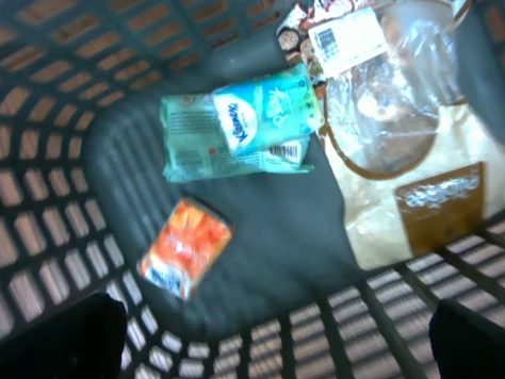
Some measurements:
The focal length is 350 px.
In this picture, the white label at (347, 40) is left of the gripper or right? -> Right.
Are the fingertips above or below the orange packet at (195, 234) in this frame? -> Below.
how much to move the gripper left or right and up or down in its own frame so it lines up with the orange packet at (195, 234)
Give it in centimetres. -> Left 6.5 cm, down 8.7 cm.
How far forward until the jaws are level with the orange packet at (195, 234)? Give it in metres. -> 0.173 m.
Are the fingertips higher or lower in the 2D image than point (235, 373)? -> Higher.
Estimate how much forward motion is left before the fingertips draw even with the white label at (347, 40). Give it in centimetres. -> 21.7 cm.
